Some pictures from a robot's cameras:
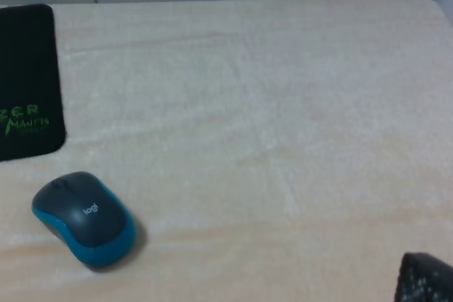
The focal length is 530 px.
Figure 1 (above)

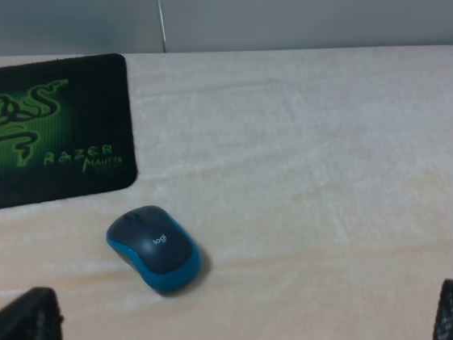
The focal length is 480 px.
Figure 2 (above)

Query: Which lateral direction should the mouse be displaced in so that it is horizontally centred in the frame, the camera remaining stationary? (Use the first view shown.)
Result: Right
